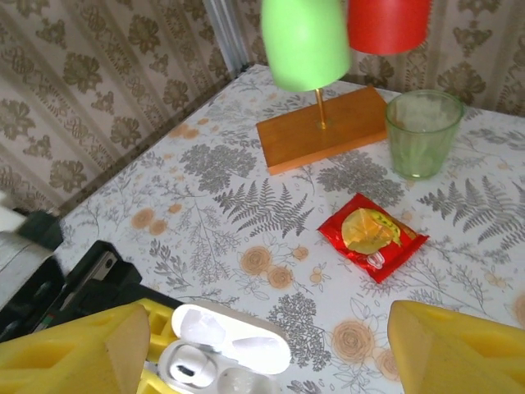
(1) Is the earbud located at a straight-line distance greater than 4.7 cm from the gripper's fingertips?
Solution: yes
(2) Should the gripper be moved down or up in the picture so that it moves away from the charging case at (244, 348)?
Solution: up
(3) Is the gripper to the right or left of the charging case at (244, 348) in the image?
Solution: right
